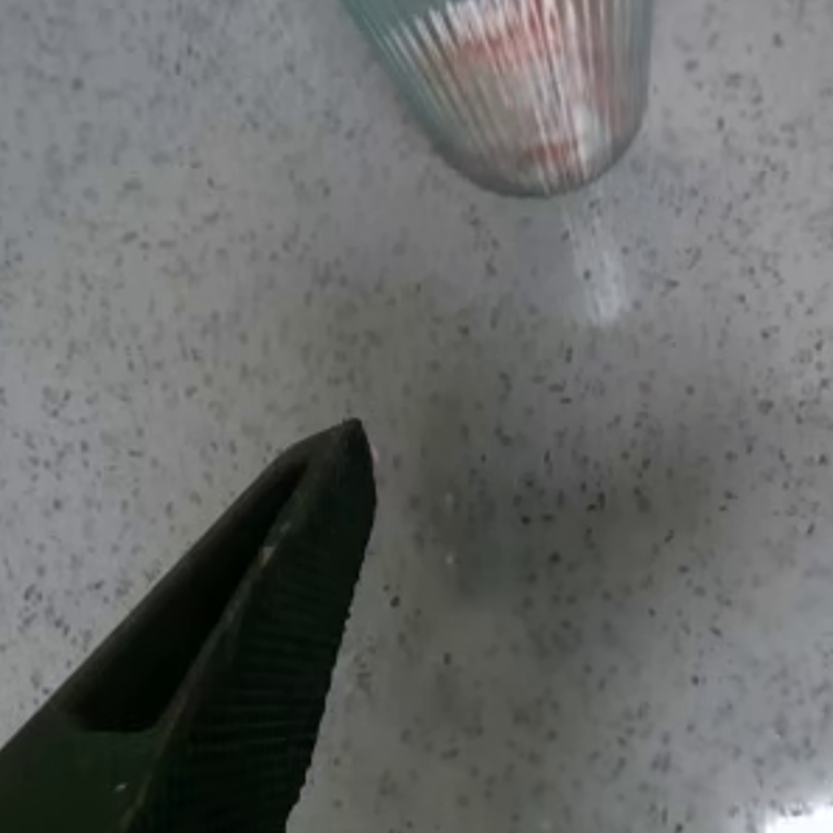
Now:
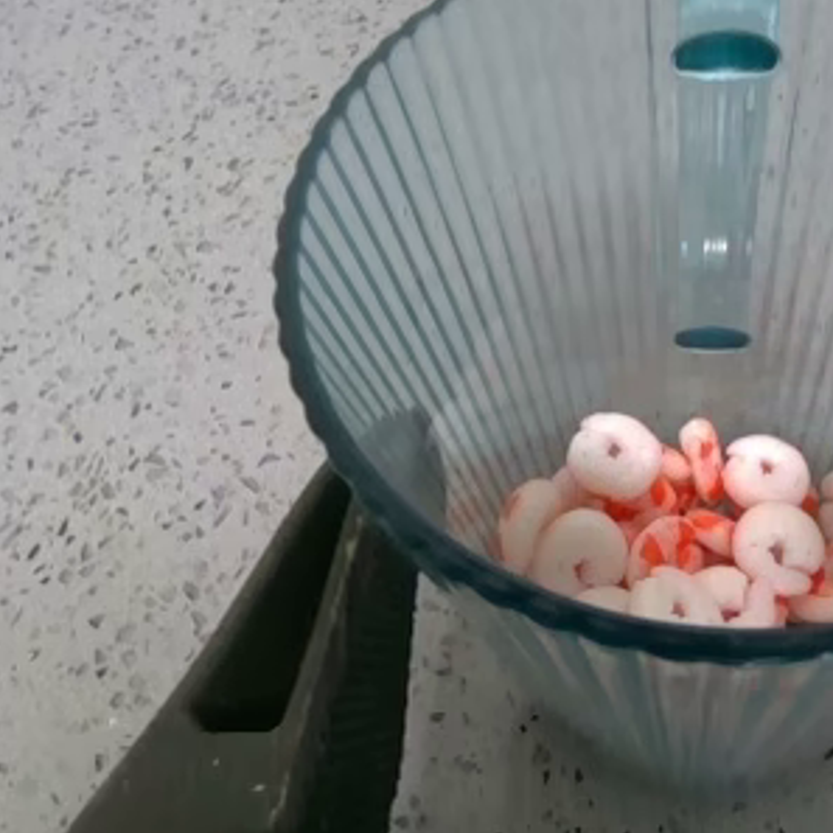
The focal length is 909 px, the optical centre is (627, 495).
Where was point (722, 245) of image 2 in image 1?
out of view
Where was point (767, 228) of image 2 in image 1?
out of view
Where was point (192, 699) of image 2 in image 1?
on the gripper
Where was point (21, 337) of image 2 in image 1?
out of view
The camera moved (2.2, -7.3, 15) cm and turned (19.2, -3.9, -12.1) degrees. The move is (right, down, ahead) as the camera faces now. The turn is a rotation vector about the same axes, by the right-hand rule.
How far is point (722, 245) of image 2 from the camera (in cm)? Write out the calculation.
Match in image 1: out of view, so can't triangulate
Estimated depth ≈ 14.4 cm
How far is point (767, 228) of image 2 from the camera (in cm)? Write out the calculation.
Match in image 1: out of view, so can't triangulate
Estimated depth ≈ 14.0 cm
